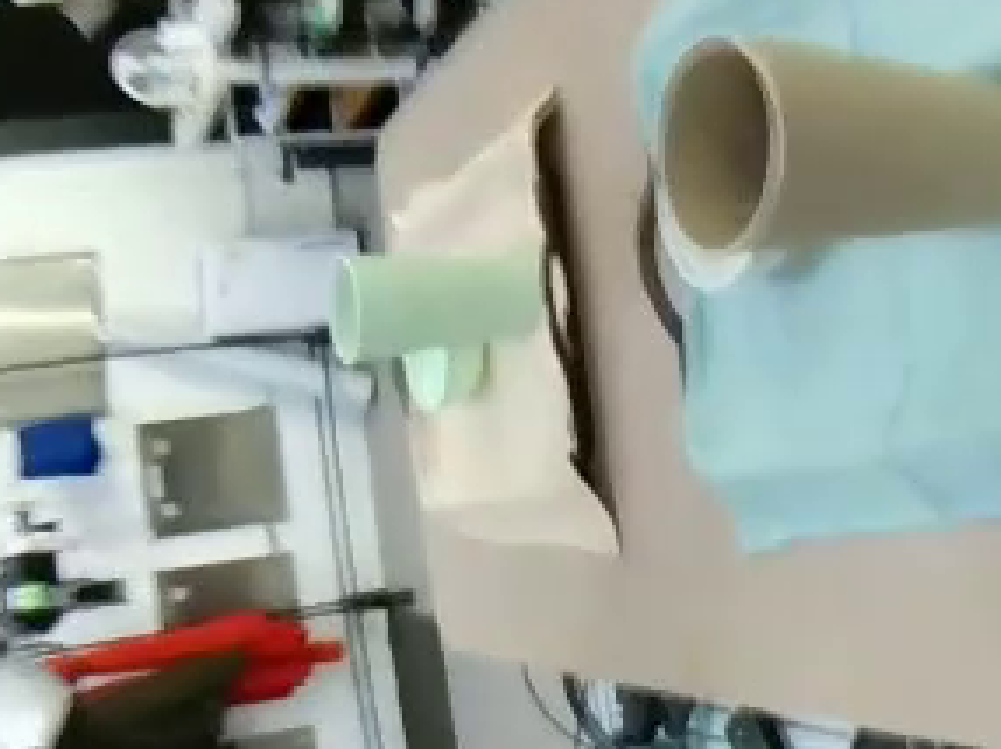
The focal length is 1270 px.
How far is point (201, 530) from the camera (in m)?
4.43
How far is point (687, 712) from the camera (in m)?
1.20
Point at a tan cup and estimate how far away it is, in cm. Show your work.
Pixel: (855, 145)
Endpoints: (859, 57), (859, 236)
Span in pixels = 236 − 57 = 179 px
Real span ≈ 7.0 cm
Distance = focal length × real span ÷ span in pixels = 1270 × 7.0 ÷ 179 = 49.7 cm
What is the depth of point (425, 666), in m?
4.46
